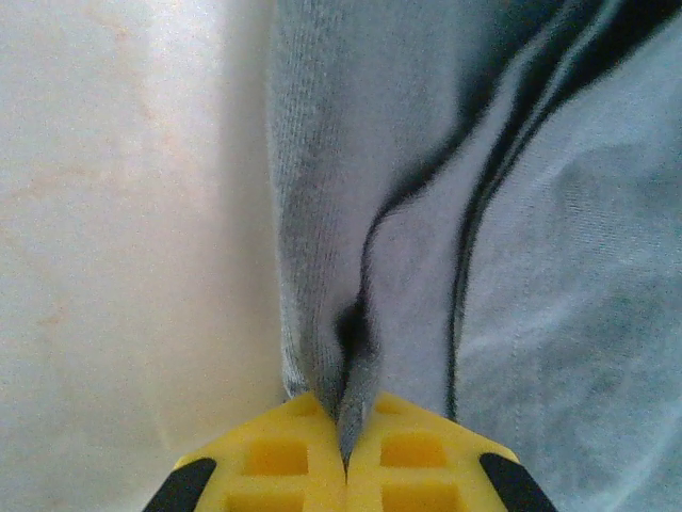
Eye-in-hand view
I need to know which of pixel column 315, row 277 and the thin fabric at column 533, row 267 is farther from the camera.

The thin fabric at column 533, row 267.

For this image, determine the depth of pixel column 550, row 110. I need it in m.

0.091m.

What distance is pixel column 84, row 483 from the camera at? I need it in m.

0.073m.

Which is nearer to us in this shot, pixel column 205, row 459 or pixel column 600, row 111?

Pixel column 205, row 459.

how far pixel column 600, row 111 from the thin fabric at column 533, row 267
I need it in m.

0.039m.

